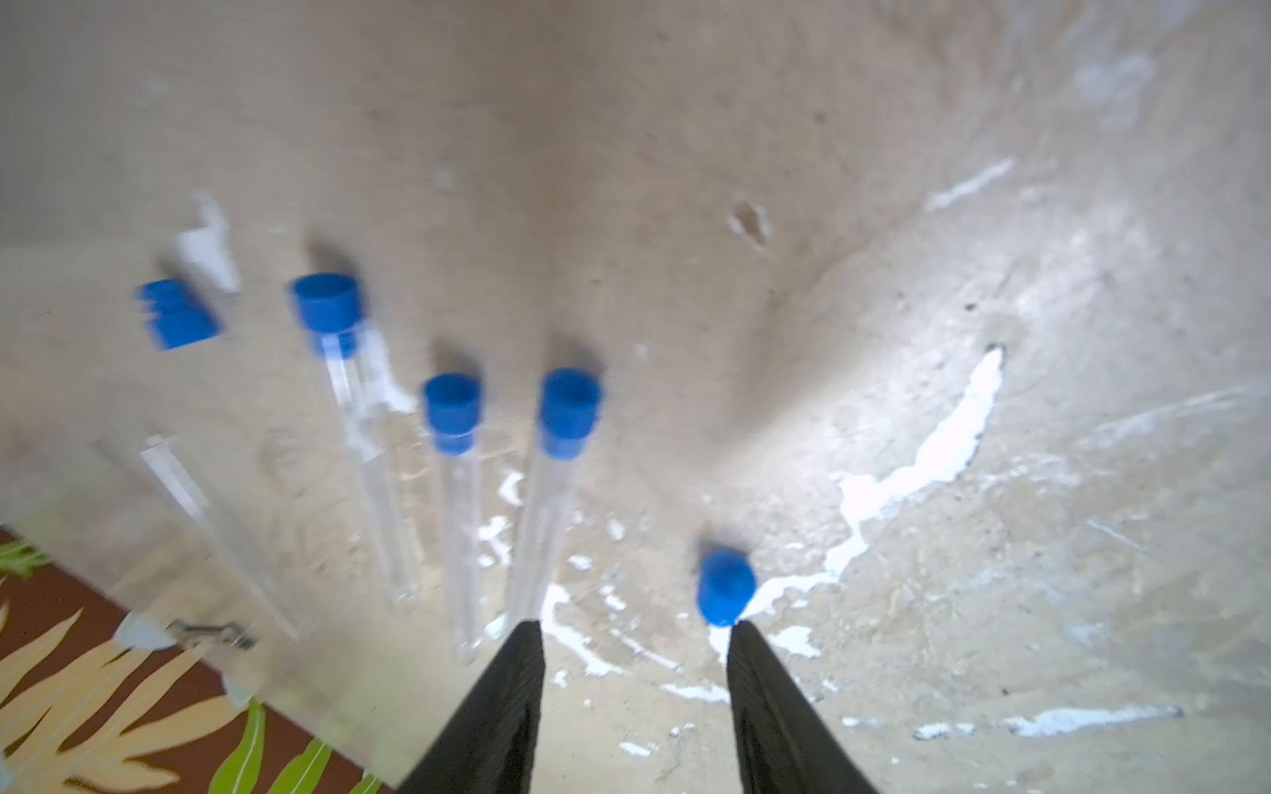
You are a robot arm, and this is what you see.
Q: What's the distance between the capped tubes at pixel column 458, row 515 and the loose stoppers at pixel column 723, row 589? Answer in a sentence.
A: The estimated distance from the loose stoppers to the capped tubes is 0.105 m.
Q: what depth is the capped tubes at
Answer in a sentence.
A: From the lens, the capped tubes are about 0.176 m away.
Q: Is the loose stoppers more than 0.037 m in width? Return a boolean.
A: False
